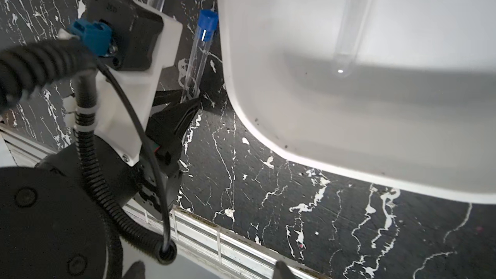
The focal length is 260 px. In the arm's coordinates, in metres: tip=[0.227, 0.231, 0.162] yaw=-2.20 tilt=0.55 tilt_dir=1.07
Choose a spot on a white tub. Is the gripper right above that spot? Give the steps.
White tub: pixel (250, 117)
Spot straight below the gripper: (285, 148)
Error right in the image ≈ -0.025 m
Error up in the image ≈ 0.014 m
Image right, in the arm's axes = (cos(yaw), sin(yaw)) = (cos(-2.20), sin(-2.20)) = (-0.589, -0.808)
Image up, in the arm's axes = (-sin(yaw), cos(yaw)) = (0.808, -0.589)
Move = error right × image right + error up × image up = -0.025 × (-0.589, -0.808) + 0.014 × (0.808, -0.589) = (0.026, 0.012) m
Target = tip + move = (0.227, 0.231) + (0.026, 0.012) = (0.253, 0.243) m
Distance to move = √(0.026² + 0.012²) = 0.029 m
Lined up (within 0.02 m)? 0.029 ≥ 0.02, so no
